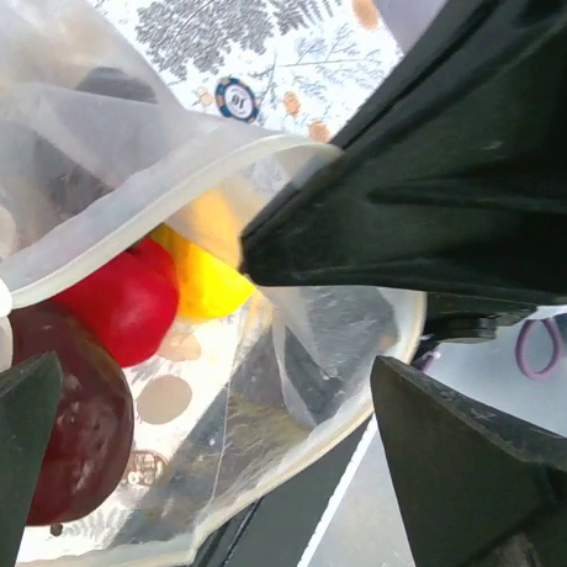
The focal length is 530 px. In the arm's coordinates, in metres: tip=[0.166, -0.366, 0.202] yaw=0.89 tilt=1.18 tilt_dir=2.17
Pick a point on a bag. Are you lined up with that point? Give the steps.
Bag: at (213, 444)
Going straight down, the gripper lands at: (117, 380)
Gap right in the picture: about 0.132 m
Gap up in the picture: about -0.031 m
Picture right, in the arm's axes = (cos(yaw), sin(yaw)) = (cos(0.89), sin(0.89)) = (0.629, 0.777)
Picture up, in the arm's axes = (-sin(yaw), cos(yaw)) = (-0.777, 0.629)
Move = gap right * picture right + gap up * picture up = 0.132 * (0.629, 0.777) + (-0.031) * (-0.777, 0.629) = (0.107, 0.083) m
Goal = tip + move = (0.166, -0.366) + (0.107, 0.083) = (0.273, -0.283) m
Distance to move = sqrt(0.107^2 + 0.083^2) = 0.135 m
Lined up (within 0.02 m)? 0.135 >= 0.02, so no
